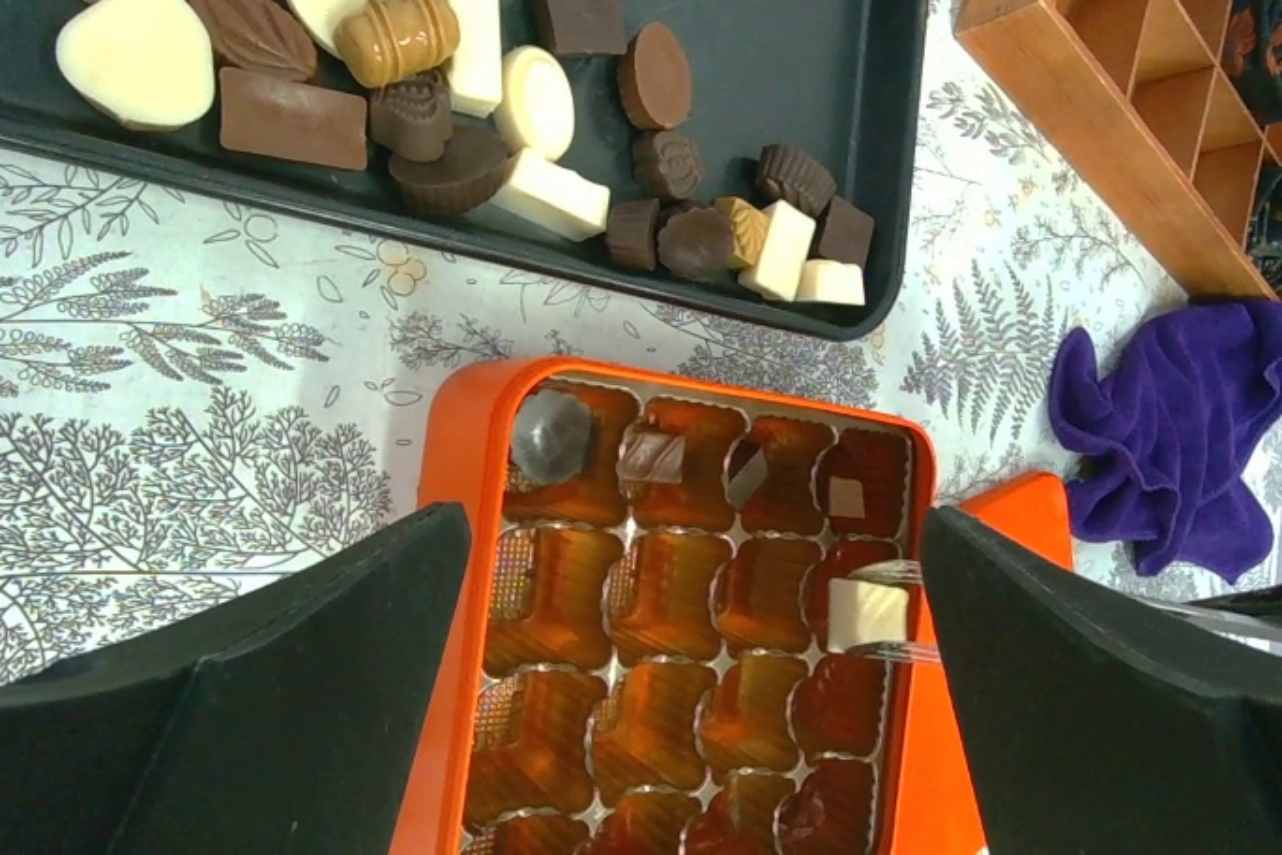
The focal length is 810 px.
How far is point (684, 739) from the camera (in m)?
0.275
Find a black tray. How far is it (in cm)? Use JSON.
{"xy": [798, 27], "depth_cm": 34.5}
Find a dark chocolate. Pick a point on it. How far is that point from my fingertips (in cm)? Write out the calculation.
Where the fingertips would meet: at (694, 516), depth: about 14.9 cm
Dark chocolate: at (577, 8), depth: about 26.4 cm
Forward = object depth - fingertip depth = 26.4 - 14.9 = 11.5 cm
Right of the fingertips: about -4.0 cm
Down from the fingertips: about -15.3 cm
Straight-line distance = sqrt(forward^2 + right^2 + down^2) = sqrt(11.5^2 + (-4.0)^2 + (-15.3)^2) = 19.6 cm
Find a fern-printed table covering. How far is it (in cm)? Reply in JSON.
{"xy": [186, 350], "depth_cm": 21.7}
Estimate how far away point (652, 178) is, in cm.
28.9
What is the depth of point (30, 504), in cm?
19.9
